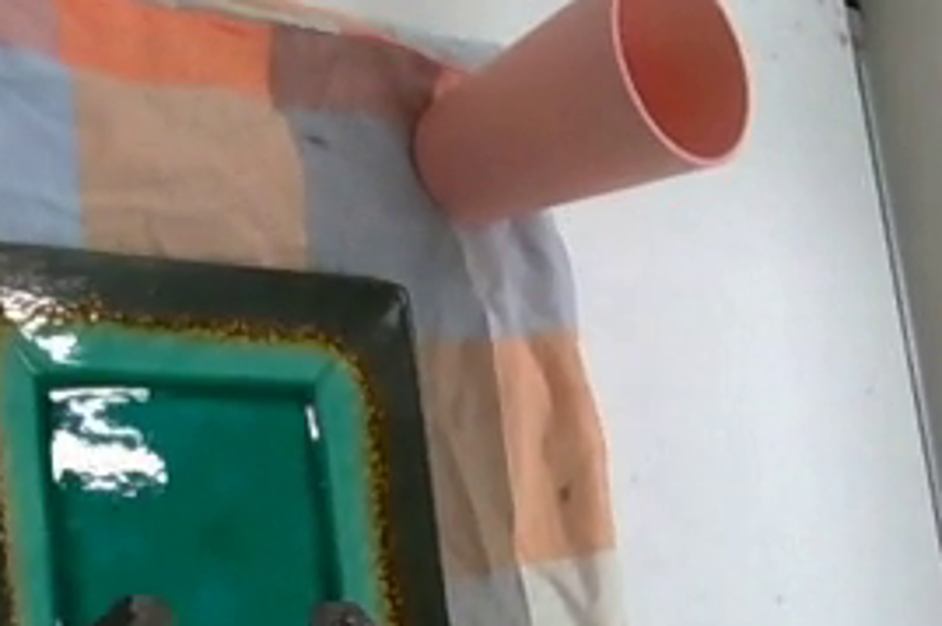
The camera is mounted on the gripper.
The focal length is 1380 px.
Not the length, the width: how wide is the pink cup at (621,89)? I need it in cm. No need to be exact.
7cm
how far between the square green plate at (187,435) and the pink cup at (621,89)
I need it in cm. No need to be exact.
21cm
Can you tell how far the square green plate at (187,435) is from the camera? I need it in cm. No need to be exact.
50cm
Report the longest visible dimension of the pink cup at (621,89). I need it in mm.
137mm
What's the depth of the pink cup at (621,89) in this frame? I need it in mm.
511mm
